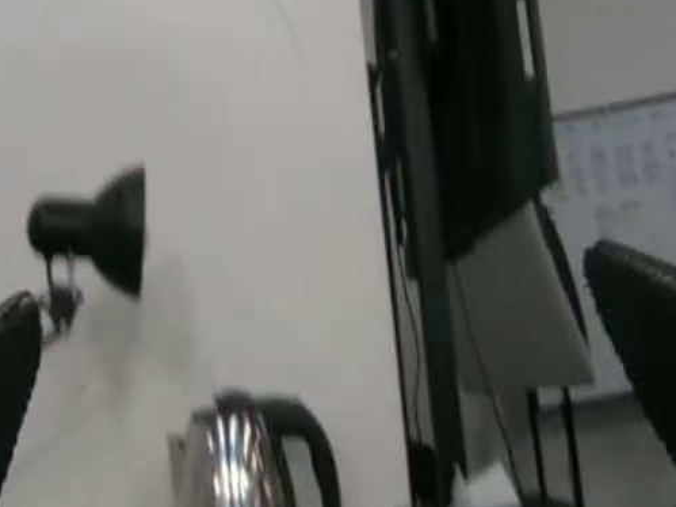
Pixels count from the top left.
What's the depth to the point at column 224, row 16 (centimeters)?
100.1 cm
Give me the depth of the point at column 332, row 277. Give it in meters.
0.951 m
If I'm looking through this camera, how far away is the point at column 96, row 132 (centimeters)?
97.6 cm
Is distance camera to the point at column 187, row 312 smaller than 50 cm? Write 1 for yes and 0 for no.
0
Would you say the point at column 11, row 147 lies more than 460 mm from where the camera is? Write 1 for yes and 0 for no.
1
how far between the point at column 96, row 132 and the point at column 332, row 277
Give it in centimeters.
39.9 cm
